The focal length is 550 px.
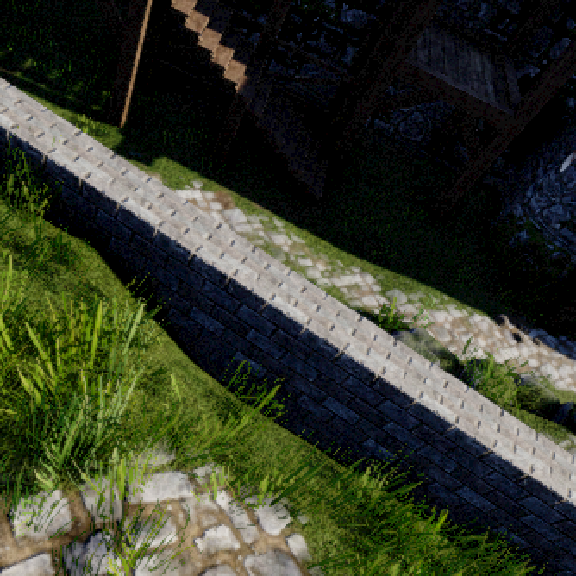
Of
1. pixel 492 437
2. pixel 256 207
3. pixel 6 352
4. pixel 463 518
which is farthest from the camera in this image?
pixel 256 207

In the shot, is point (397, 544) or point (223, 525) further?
point (397, 544)

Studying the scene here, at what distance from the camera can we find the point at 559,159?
16034 millimetres

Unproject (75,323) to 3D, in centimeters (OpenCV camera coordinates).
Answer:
(-158, 27, 390)

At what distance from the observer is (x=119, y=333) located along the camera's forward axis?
12.3ft

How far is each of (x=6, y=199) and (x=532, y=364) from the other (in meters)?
11.8

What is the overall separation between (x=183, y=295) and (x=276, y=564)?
8.40 feet

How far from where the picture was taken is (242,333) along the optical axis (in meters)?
5.03

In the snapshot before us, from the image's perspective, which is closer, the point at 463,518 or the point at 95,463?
the point at 95,463

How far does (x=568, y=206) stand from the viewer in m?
14.5

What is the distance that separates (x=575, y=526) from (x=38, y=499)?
449 centimetres

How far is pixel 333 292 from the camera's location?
39.0ft

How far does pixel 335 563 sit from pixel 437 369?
209 cm

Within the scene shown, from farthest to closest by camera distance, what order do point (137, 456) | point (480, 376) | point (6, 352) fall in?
1. point (480, 376)
2. point (137, 456)
3. point (6, 352)

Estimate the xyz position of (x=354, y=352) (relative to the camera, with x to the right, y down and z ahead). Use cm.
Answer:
(53, 58, 475)

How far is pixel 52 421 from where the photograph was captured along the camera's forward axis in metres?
2.97

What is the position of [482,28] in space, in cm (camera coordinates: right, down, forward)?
(462, -622, 1570)

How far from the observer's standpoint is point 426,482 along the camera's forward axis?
5.29 metres

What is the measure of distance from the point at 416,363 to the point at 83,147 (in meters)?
3.48

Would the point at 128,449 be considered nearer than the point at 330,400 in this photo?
Yes

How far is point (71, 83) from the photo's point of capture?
1212 cm

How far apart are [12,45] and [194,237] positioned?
34.3ft

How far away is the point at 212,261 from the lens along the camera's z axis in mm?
4707
